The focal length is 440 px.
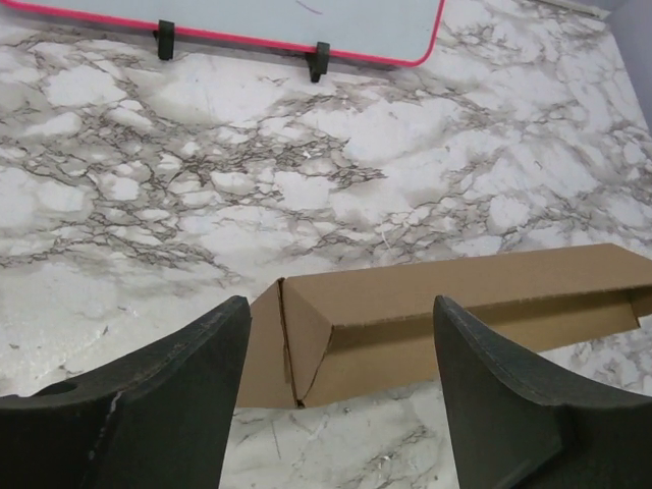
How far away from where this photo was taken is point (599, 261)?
0.928 feet

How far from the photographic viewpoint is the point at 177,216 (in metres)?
0.39

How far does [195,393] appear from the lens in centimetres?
10.0

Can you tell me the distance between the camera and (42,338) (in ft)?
1.08

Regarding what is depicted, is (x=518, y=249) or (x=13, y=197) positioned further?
(x=518, y=249)

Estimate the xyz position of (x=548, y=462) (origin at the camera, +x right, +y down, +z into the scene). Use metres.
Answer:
(0.031, 0.030, 0.058)

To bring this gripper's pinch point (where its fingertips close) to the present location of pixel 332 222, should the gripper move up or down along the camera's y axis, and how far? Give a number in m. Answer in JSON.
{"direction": "up", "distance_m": 0.042}

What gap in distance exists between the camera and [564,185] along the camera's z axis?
59.0cm

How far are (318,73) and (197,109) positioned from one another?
0.13 meters

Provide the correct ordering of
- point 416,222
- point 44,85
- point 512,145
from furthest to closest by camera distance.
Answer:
point 512,145
point 416,222
point 44,85

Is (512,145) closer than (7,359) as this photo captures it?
No

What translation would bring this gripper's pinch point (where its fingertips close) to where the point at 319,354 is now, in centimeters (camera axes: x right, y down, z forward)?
(-0.8, 2.7, 4.2)

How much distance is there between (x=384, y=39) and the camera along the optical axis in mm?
482

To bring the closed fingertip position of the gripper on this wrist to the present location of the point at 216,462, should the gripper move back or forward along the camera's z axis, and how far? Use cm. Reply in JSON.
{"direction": "back", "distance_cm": 3.2}

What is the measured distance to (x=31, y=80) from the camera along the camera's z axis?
38.2 centimetres

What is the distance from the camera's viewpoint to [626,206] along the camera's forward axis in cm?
62.8

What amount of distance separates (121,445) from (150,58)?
0.43 m

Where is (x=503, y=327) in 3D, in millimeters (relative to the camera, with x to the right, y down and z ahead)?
(106, 50, 255)

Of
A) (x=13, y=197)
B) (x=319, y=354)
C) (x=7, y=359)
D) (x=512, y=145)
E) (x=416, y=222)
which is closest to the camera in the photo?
(x=319, y=354)

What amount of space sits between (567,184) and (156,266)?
1.762 ft

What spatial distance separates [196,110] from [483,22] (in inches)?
17.98

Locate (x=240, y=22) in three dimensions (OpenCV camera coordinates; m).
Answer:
(-0.080, -0.211, 0.428)

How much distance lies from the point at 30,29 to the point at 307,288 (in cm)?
36.4

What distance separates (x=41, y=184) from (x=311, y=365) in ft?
0.94

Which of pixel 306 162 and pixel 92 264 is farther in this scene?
pixel 306 162

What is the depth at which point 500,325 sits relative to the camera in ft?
0.83

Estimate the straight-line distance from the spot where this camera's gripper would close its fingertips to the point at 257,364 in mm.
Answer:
114
